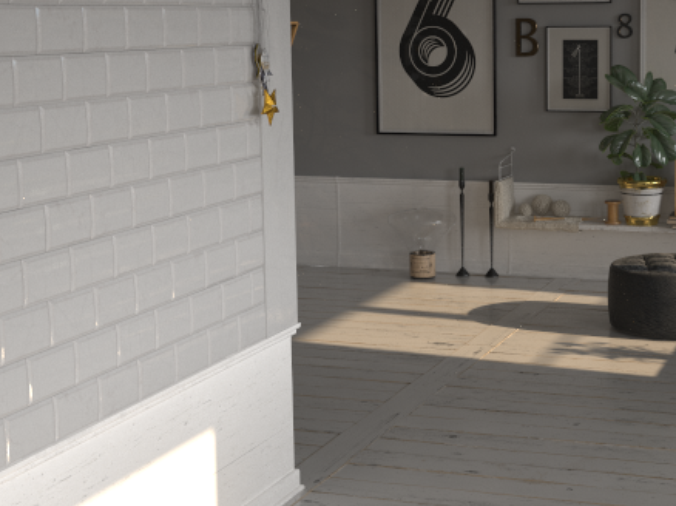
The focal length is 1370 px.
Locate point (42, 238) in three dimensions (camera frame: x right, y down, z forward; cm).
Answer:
(-71, -4, 342)

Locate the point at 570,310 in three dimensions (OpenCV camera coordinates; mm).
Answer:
(1297, 325, 7571)

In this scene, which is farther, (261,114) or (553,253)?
(553,253)

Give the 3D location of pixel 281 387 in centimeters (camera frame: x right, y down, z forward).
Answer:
(-19, 46, 473)

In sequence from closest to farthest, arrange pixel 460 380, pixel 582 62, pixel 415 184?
pixel 460 380 < pixel 582 62 < pixel 415 184

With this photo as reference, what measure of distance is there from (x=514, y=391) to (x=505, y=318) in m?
1.44

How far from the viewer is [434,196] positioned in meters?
8.80

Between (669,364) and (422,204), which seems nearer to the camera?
(669,364)

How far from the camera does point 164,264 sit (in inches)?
155

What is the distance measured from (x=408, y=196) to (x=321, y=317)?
1543mm

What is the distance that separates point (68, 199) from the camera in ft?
11.5

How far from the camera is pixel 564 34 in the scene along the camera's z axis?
8254mm

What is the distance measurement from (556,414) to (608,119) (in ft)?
8.82

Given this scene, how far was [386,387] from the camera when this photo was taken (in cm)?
615

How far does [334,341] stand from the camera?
704 cm

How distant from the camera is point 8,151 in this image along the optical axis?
328cm

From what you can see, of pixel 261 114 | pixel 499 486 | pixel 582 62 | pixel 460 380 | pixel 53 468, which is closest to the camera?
pixel 53 468

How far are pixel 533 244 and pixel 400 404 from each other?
297cm

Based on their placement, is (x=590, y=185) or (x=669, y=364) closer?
(x=669, y=364)

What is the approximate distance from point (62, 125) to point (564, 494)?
223 cm

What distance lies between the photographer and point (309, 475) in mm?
5006

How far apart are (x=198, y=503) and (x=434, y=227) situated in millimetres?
4362

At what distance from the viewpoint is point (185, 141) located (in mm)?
4014
